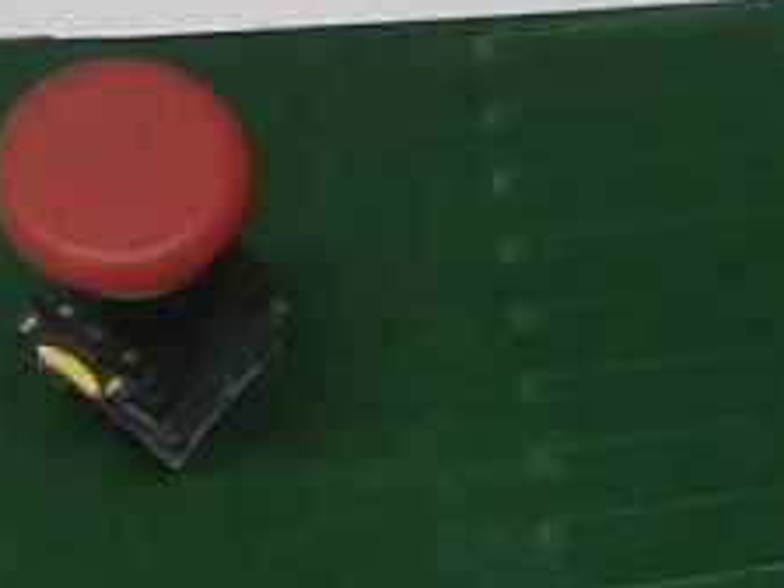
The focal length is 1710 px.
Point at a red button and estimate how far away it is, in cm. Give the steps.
Location: (124, 159)
Endpoints: (120, 61), (120, 295)
Size in pixels = 295 - 61 = 234 px
Actual size ≈ 3.6 cm
Depth = focal length * actual size / size in pixels = 1710 * 3.6 / 234 = 26.3 cm
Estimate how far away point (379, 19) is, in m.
0.434
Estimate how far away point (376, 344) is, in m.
0.330
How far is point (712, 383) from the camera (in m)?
0.330
